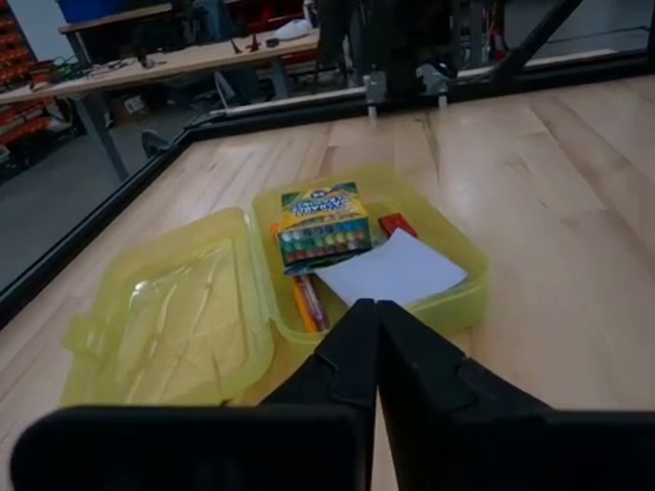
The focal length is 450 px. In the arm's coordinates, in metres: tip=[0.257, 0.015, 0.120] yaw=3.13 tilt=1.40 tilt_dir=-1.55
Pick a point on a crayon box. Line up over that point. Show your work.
Crayon box: at (325, 220)
Spot straight below the gripper: below the picture
Gap right in the picture ≈ -0.039 m
Gap up in the picture ≈ 0.231 m
Picture right, in the arm's axes = (cos(yaw), sin(yaw)) = (cos(3.13), sin(3.13)) = (-1.000, 0.012)
Picture up, in the arm's axes = (-sin(yaw), cos(yaw)) = (-0.012, -1.000)
Move = gap right × picture right + gap up × picture up = -0.039 × (-1.000, 0.012) + 0.231 × (-0.012, -1.000) = (0.036, -0.231) m
Target = tip + move = (0.257, 0.015) + (0.036, -0.231) = (0.293, -0.216) m
Length of the move = √(0.036² + (-0.231)²) = 0.234 m
Lined up to begin with (within 0.02 m)? 0.234 ≥ 0.02, so no
